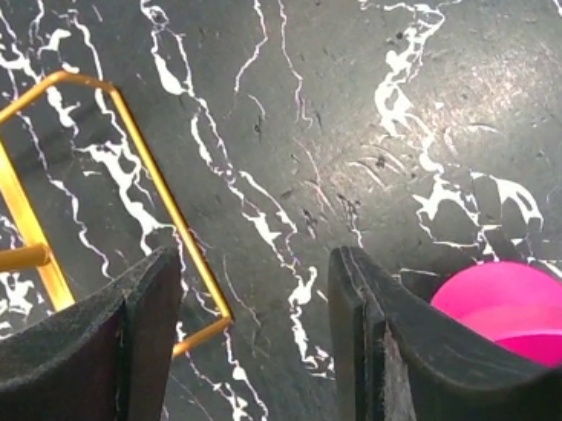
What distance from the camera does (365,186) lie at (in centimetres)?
30.3

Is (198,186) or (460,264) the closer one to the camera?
(460,264)

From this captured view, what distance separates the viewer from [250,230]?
0.322 m

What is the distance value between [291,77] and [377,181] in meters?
0.070

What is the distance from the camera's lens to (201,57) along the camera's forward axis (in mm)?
327

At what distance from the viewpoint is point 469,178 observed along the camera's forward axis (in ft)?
0.948

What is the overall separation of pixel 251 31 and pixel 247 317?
0.153m

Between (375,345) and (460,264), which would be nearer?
(375,345)

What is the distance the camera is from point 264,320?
321mm

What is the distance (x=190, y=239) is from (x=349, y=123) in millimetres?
106

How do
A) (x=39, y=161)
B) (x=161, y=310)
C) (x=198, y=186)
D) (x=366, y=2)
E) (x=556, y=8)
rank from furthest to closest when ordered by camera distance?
(x=39, y=161)
(x=198, y=186)
(x=366, y=2)
(x=556, y=8)
(x=161, y=310)

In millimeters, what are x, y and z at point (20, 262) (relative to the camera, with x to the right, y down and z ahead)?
(-123, 24, 286)

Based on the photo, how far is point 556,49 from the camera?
0.276 m

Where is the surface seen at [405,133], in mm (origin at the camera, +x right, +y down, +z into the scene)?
(61, -38, 297)

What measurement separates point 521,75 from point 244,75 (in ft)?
0.457

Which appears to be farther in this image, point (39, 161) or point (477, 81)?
point (39, 161)

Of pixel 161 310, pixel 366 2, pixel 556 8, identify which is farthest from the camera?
pixel 366 2

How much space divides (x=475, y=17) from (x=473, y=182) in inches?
3.14

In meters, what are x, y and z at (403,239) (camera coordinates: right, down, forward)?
(0.061, 0.014, 0.299)

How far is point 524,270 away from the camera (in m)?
0.272

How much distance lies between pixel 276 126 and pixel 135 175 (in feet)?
0.285

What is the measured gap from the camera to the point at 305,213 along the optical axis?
1.026 feet

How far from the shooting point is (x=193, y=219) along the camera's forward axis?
331 mm
